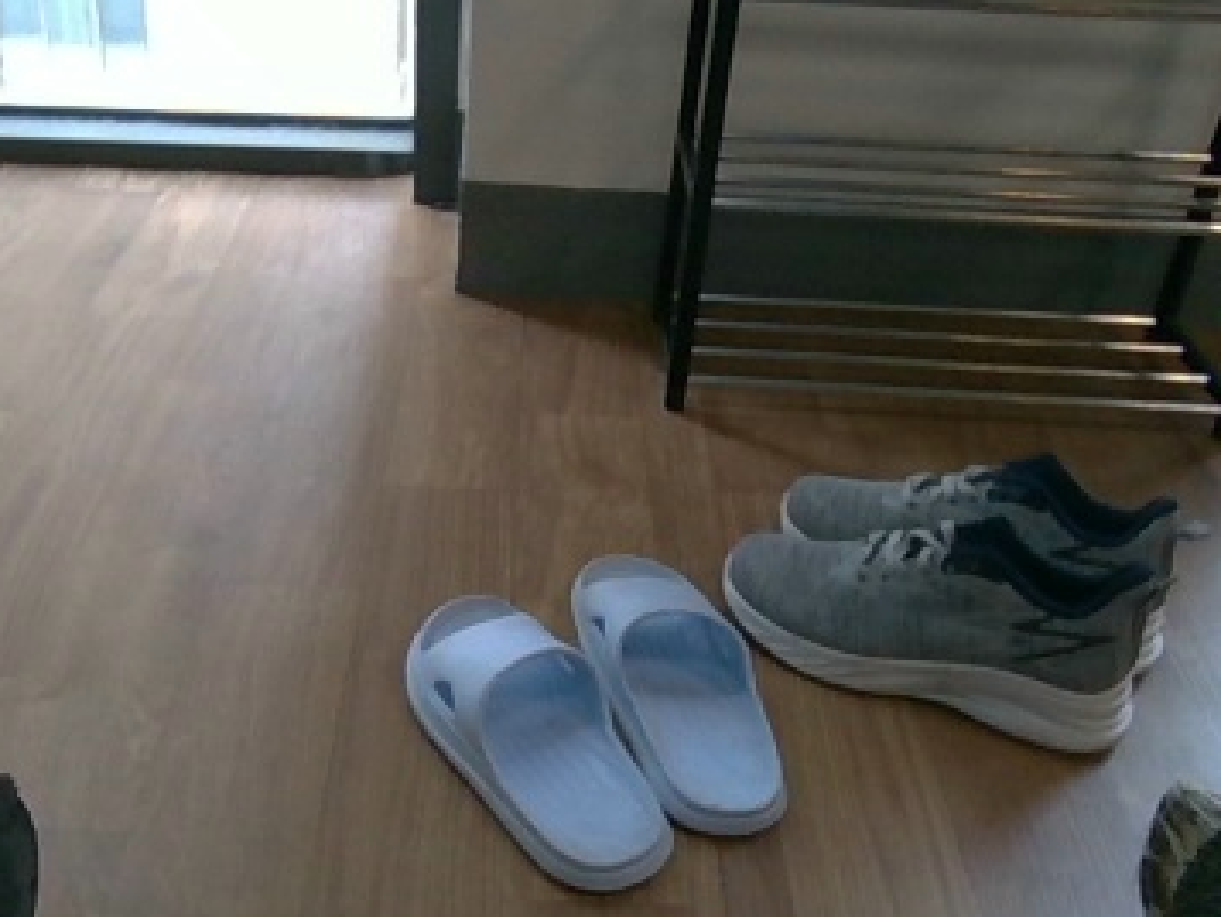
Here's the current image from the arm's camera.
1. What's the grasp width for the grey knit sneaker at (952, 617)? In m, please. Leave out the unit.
0.11
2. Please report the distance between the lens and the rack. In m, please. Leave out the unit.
1.28
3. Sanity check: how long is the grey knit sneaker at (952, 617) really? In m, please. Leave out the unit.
0.25
